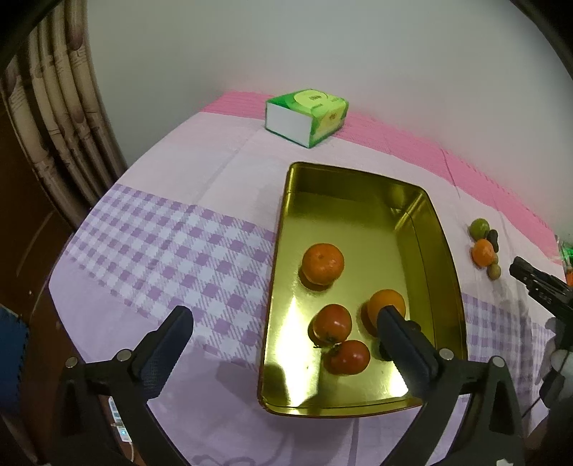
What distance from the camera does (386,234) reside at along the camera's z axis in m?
0.247

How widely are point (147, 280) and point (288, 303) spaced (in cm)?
14.5

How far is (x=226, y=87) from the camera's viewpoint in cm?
47.2

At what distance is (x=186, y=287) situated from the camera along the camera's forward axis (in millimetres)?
193

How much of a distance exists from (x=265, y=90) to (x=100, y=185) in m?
0.882

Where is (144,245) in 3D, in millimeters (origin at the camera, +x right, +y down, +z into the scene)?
(-160, 1, 214)

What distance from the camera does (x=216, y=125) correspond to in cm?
36.3

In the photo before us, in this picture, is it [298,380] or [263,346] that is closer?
[263,346]

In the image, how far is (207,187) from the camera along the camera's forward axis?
0.876 feet

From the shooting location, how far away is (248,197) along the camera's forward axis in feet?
0.854

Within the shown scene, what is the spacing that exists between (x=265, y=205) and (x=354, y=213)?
108 millimetres

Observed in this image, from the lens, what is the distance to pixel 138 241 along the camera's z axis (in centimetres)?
21.6

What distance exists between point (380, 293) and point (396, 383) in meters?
0.090

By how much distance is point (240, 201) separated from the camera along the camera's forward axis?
0.255 m

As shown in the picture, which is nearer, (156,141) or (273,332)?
(273,332)

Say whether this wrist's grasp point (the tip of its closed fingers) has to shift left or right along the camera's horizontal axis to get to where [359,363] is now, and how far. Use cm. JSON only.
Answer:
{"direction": "right", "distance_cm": 5.7}

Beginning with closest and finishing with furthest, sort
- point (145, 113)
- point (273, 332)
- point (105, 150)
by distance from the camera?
point (273, 332), point (145, 113), point (105, 150)

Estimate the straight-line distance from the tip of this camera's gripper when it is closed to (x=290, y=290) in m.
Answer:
0.071

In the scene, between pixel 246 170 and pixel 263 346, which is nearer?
pixel 263 346

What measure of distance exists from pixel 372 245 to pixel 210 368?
20.8 cm

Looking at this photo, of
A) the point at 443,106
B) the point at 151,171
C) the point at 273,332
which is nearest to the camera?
the point at 273,332

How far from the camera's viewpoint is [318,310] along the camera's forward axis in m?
0.192

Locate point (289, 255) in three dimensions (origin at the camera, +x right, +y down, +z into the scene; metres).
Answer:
(0.004, 0.011, 0.221)

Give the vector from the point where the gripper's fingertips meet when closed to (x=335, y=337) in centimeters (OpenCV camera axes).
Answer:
(3.9, 3.8, 2.7)

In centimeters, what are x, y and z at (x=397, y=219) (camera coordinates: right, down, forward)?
(14.7, -3.2, 26.2)

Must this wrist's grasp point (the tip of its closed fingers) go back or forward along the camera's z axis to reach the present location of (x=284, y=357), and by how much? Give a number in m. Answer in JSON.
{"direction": "forward", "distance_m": 0.037}

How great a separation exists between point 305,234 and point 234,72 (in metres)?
0.495
